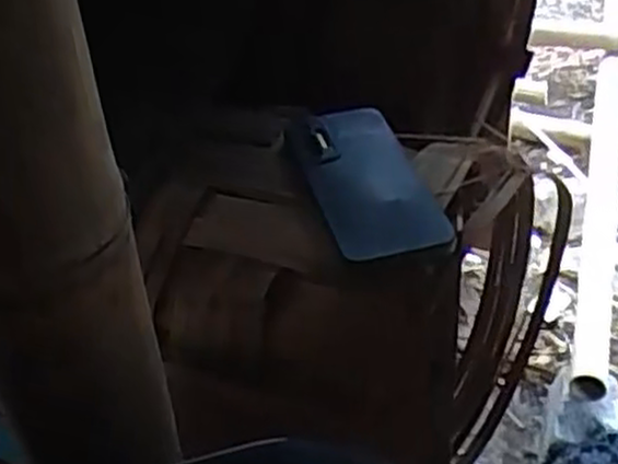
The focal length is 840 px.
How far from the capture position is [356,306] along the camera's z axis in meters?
0.552

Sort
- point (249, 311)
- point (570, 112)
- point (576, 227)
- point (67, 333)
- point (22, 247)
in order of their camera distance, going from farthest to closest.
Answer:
point (570, 112) → point (576, 227) → point (249, 311) → point (67, 333) → point (22, 247)

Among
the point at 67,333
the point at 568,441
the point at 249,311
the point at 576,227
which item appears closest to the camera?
the point at 67,333

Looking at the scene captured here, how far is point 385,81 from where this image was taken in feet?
3.416

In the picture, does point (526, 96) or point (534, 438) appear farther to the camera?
point (526, 96)

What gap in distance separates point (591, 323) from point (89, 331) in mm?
1737

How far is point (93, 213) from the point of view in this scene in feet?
1.075

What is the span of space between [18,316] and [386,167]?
331 mm

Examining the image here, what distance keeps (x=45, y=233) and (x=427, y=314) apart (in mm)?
300

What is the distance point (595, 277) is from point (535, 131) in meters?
0.648

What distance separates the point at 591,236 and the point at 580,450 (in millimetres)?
807

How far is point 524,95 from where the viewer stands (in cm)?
282.0

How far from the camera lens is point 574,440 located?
152.2cm

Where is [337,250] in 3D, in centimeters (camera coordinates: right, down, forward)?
(1.8, 1.2, 54.6)

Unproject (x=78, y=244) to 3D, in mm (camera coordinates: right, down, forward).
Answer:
(-92, 5, 330)

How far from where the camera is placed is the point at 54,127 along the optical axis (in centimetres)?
29.4

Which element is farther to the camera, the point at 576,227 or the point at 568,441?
the point at 576,227

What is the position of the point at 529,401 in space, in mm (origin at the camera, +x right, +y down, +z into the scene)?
(461, 353, 1772)

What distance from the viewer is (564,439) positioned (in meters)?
1.543

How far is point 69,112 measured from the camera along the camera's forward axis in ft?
0.970

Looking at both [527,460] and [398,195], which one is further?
[527,460]

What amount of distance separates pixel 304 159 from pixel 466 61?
436 mm

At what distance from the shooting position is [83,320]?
352mm
